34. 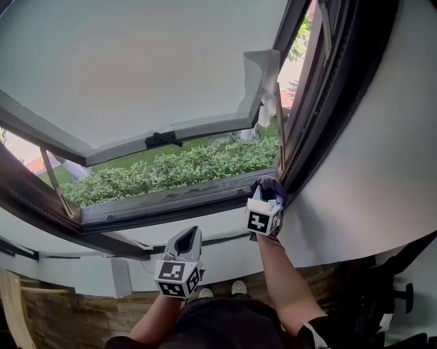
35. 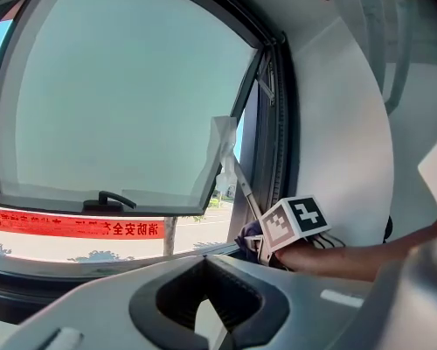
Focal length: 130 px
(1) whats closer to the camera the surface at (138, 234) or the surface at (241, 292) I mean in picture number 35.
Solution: The surface at (241, 292).
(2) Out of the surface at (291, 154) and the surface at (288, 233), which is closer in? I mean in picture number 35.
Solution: The surface at (288, 233).
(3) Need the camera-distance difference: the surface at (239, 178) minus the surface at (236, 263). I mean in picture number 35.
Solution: 14.9 inches.
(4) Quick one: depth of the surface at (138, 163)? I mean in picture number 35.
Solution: 14.6 inches.
